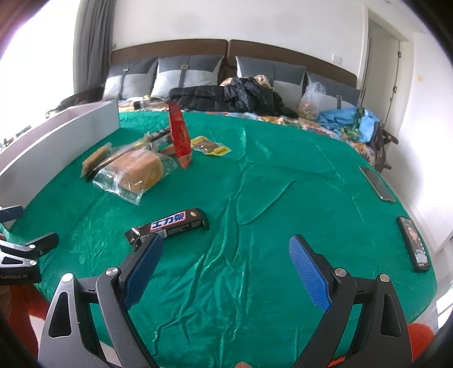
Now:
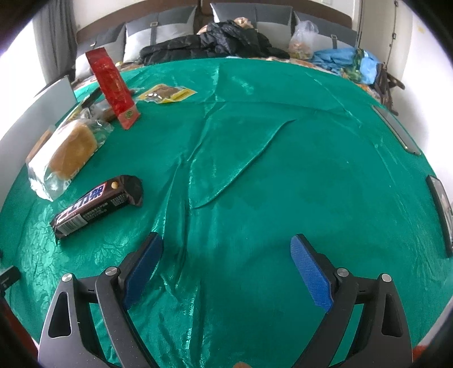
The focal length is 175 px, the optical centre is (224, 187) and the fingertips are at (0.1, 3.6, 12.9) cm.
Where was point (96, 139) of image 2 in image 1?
[163, 170]
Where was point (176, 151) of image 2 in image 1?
[225, 193]
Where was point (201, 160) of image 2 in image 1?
[242, 199]
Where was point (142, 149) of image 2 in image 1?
[201, 187]
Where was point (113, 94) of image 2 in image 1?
[180, 140]
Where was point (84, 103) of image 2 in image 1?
[152, 138]
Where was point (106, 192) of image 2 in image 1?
[188, 218]
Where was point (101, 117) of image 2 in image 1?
[159, 152]
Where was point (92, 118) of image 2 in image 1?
[154, 150]
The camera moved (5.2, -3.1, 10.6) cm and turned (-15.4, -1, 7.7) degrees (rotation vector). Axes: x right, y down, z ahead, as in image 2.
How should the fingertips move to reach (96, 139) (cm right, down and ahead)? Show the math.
In image 1: (163, 170)
Lens distortion: too large to triangulate
Depth ≈ 16.8 cm
Right of the camera ≈ -15.7 cm
Down from the camera ≈ -5.9 cm
Offset = (right, down, depth) - fingertips = (-15.7, -5.9, 16.8) - (0.1, 3.6, 12.9) = (-15.8, -9.5, 3.9) cm
Between the fingers? no
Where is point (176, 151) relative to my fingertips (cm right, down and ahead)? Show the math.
In image 1: (225, 193)
Lens distortion: small
Corrected for the turn = (225, 193) rotated by (15.4, 1, -7.7) degrees = (226, 145)
Disparity in x = 226 - 176 = 50 px
Pixels from centre = 226 - 224 = 2 px
Depth = (focal length × move right - pixels from centre × move ahead) / disparity = (175 × 5.2 - 2 × 10.6) / 50 = (910 - 21.2) / 50 = 888.8 / 50 = 17.8 cm
Right of the camera ≈ -5.1 cm
Down from the camera ≈ -3.8 cm
Offset = (right, down, depth) - fingertips = (-5.1, -3.8, 17.8) - (0.1, 3.6, 12.9) = (-5.2, -7.4, 4.9) cm
Between the fingers? no
